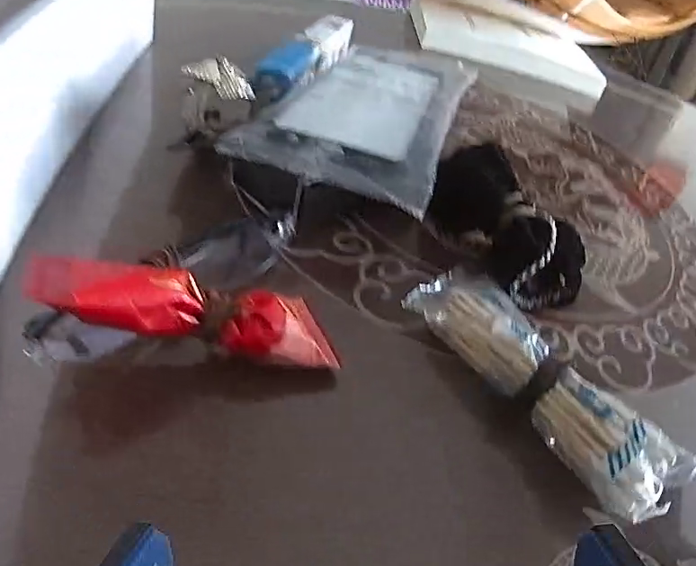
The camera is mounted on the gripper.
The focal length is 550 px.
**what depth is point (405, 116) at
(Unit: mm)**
It's roughly 319 mm from the lens.

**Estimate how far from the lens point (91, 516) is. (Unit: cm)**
Roughly 17.3 cm from the viewpoint.

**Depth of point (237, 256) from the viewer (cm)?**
Around 27.7 cm.

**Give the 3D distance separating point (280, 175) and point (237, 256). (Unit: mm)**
It's about 47 mm.

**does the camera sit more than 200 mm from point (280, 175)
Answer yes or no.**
yes

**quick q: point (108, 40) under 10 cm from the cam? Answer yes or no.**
no

